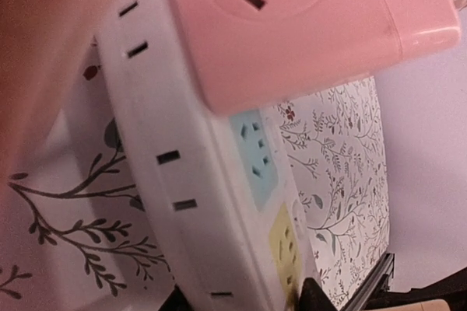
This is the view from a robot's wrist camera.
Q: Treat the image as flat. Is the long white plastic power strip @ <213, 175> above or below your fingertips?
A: above
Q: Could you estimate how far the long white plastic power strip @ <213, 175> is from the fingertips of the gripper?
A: 2.2 in
